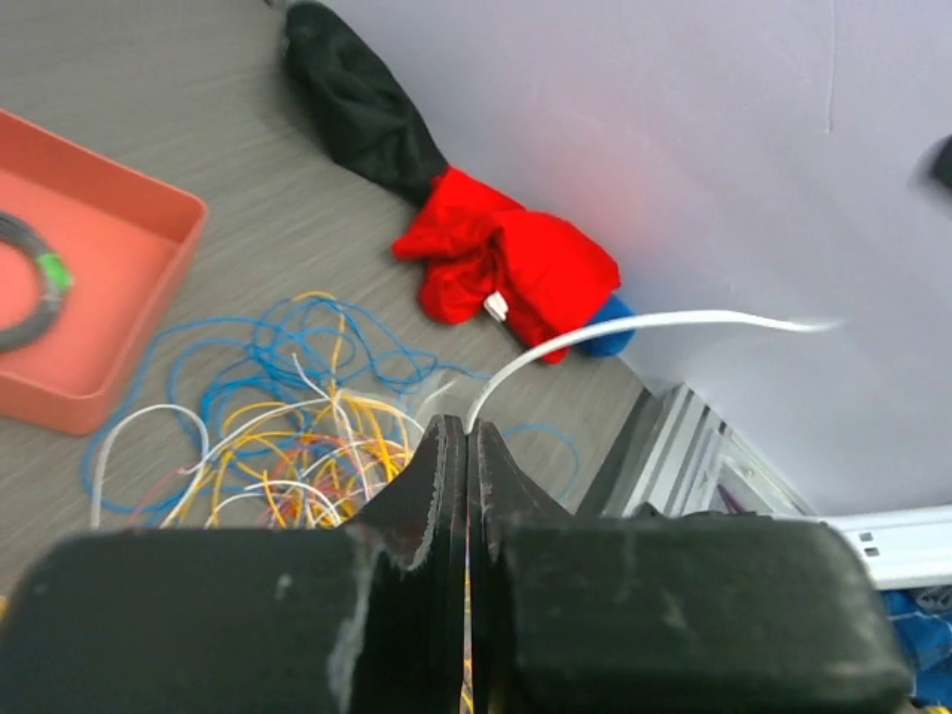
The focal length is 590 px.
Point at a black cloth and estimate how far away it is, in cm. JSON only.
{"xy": [372, 127], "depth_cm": 59.0}
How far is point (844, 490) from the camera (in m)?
0.710
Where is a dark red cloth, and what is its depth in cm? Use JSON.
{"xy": [481, 244], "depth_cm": 57.4}
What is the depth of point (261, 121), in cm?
59.5
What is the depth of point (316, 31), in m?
0.604
